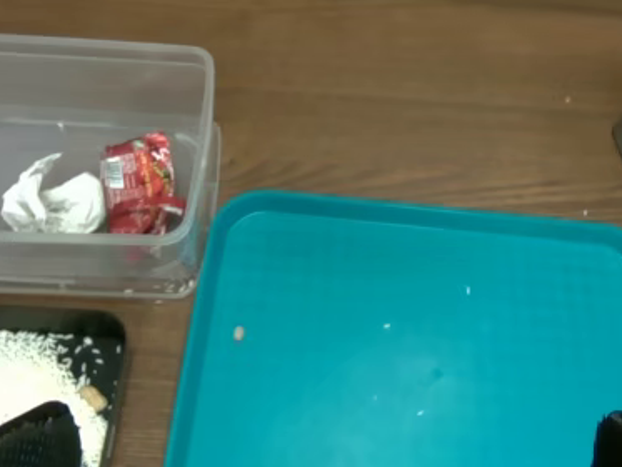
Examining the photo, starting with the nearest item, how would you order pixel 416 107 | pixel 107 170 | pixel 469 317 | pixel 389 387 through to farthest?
pixel 389 387, pixel 469 317, pixel 107 170, pixel 416 107

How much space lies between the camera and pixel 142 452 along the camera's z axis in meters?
0.415

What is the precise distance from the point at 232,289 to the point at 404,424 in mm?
182

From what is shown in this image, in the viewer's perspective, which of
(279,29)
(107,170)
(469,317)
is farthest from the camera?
(279,29)

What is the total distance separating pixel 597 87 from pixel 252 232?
0.427 meters

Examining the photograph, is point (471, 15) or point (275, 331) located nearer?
point (275, 331)

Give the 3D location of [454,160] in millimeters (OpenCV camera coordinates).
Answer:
(147, -74, 548)

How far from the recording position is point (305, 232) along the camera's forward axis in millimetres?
501

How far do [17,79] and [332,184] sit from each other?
11.86 inches

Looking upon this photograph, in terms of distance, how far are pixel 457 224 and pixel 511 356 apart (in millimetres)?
129

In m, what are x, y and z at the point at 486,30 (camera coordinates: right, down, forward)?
(0.209, -0.241, 0.635)

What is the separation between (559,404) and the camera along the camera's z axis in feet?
1.431

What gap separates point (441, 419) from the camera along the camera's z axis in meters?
0.428

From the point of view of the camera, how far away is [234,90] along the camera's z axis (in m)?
0.581

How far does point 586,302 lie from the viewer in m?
0.478

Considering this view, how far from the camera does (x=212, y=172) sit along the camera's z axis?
0.506m

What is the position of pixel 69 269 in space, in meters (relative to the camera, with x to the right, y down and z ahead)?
(-0.190, 0.028, 0.435)

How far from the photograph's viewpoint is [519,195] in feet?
1.742

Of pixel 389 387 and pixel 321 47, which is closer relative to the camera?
pixel 389 387

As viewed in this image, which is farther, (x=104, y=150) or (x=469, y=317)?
(x=104, y=150)

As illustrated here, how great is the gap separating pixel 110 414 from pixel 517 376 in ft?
1.072

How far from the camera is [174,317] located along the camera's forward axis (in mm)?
463
